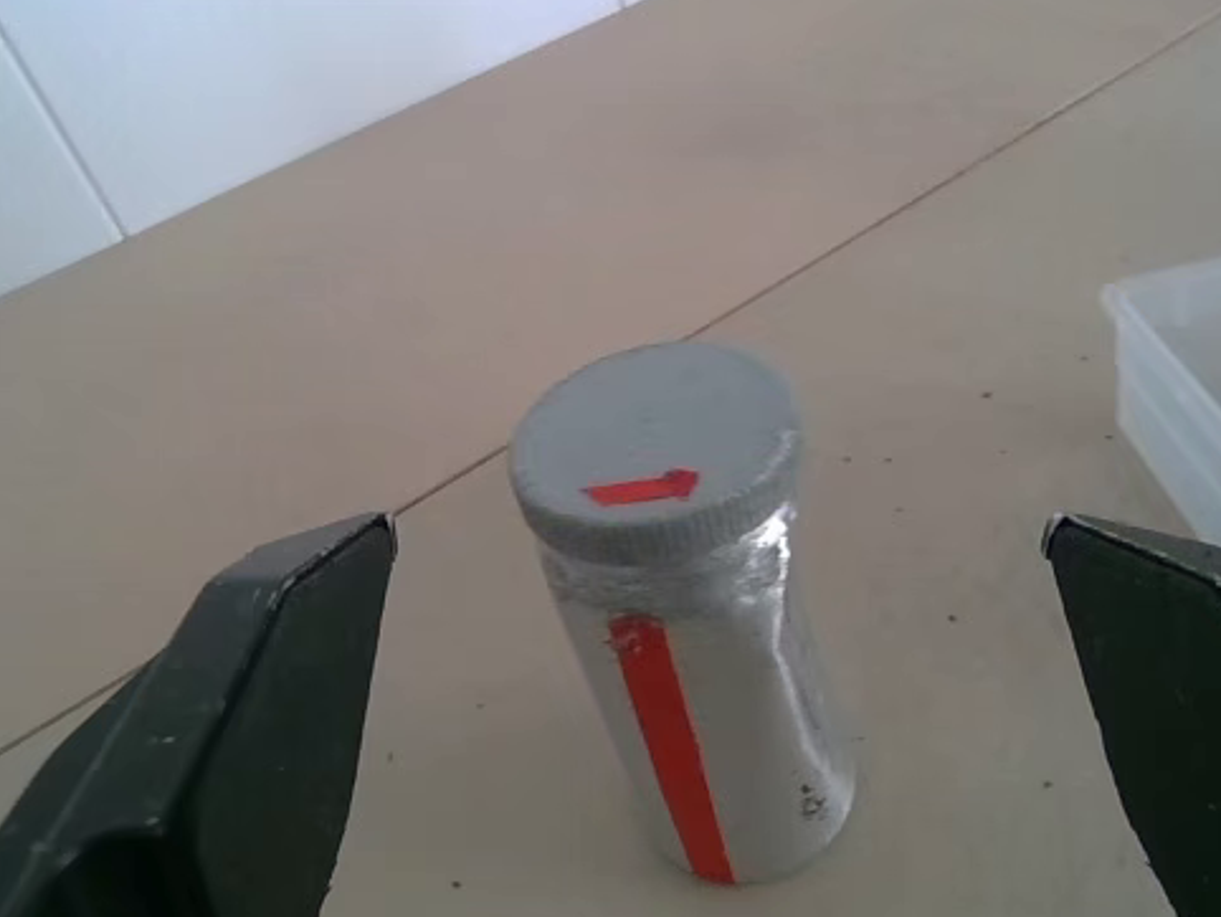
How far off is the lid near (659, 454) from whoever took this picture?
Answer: It's 15.8 cm away.
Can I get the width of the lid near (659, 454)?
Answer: About 4.6 cm.
